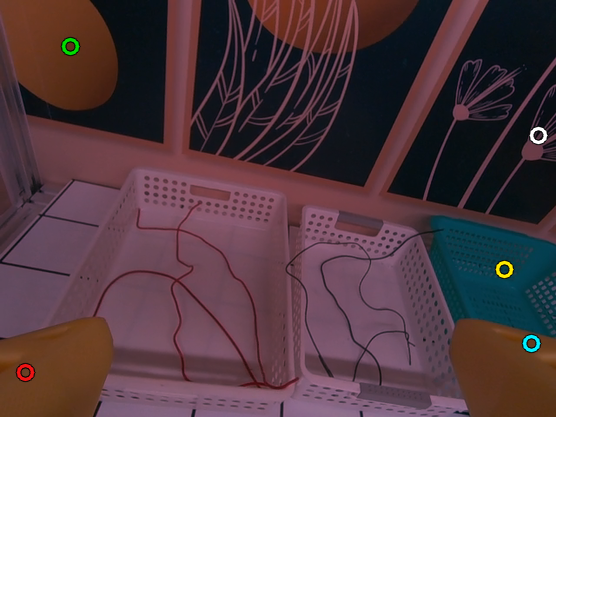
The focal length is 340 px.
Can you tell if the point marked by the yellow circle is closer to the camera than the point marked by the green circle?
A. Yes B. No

B.

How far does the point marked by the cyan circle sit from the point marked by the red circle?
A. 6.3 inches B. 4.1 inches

B.

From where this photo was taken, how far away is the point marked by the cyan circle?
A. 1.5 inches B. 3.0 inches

B.

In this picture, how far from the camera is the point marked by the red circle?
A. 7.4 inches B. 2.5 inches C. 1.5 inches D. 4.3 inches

B.

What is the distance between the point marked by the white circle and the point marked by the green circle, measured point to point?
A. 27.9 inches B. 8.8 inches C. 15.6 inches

A.

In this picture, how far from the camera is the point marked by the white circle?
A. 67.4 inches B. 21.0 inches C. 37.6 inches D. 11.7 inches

B.

